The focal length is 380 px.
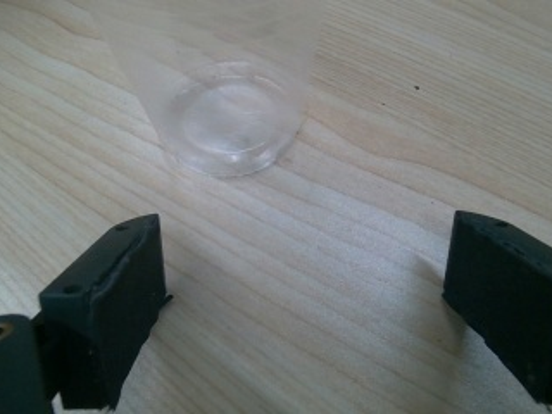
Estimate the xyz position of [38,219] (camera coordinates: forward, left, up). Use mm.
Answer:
(112, 72, -4)

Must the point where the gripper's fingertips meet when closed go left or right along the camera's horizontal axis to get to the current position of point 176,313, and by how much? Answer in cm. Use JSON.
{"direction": "left", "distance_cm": 3.4}

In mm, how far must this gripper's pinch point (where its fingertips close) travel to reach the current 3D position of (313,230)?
4

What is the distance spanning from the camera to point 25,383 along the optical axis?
0.044 meters

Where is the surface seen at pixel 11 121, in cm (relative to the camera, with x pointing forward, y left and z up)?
(13.1, 9.4, 3.0)

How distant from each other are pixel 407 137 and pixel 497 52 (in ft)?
0.200

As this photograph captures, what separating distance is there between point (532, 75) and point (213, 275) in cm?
14.0

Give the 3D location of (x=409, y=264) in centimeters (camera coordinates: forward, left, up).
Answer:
(10.5, -3.7, -1.6)

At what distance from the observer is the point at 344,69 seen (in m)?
0.144

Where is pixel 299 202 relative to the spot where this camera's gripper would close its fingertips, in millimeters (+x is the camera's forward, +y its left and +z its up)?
(3, 0, 8)

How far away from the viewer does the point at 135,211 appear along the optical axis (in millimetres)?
114

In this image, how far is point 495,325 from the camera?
0.072m

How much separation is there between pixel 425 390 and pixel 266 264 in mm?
50

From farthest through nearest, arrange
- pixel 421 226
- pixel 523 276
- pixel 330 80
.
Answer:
pixel 330 80 → pixel 421 226 → pixel 523 276

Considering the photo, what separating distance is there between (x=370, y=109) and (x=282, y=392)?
96 mm

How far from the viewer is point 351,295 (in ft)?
0.332

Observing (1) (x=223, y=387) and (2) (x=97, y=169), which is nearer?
(1) (x=223, y=387)

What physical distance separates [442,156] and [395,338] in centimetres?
6.3

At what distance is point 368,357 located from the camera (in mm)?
94

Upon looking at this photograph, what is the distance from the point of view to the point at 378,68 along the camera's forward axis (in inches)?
5.67

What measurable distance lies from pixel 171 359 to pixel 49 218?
0.058m

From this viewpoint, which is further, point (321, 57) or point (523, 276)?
point (321, 57)

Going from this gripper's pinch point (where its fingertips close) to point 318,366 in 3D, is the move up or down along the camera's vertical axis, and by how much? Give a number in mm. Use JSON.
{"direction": "down", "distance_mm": 33}

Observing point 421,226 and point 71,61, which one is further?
point 71,61

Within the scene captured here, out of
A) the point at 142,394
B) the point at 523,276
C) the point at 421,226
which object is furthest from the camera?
the point at 421,226

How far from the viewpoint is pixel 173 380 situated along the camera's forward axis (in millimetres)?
91

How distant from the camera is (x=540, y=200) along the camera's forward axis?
0.115 m
